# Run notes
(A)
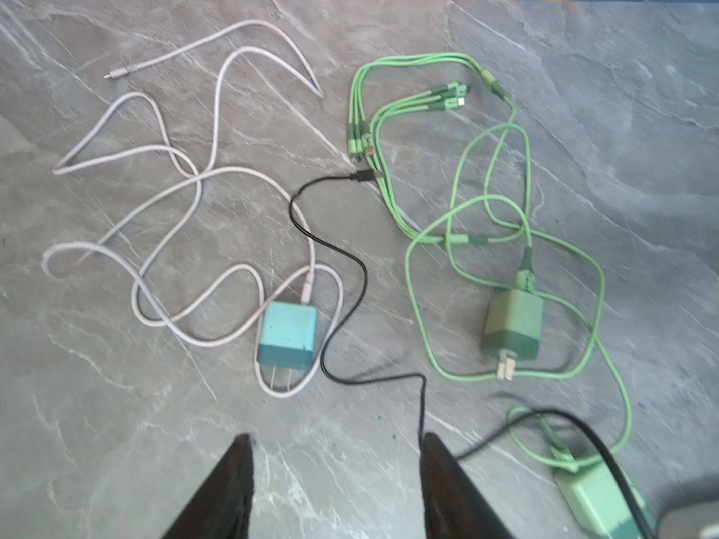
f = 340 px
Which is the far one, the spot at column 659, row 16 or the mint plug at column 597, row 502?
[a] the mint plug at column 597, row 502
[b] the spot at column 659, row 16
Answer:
b
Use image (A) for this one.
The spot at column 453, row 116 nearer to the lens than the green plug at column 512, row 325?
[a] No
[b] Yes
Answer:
a
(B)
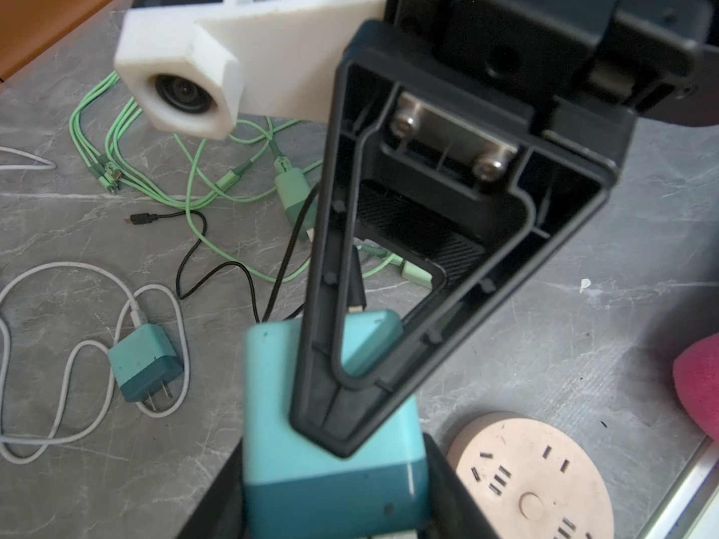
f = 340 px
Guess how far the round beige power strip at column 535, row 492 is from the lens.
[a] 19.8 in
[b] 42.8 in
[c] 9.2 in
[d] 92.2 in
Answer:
c
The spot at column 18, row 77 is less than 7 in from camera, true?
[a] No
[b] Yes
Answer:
a
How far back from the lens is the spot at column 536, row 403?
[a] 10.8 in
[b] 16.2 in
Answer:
a
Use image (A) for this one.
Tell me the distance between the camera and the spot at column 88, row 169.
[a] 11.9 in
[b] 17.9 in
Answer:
a
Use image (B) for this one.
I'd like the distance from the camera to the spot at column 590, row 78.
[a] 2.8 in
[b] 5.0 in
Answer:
a
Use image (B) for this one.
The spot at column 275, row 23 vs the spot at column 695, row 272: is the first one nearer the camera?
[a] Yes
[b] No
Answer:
a
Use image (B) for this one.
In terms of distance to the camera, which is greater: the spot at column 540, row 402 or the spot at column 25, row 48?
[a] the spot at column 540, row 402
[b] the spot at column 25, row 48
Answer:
b
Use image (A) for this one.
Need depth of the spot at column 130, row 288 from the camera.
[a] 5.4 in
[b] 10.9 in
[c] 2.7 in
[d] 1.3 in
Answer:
b
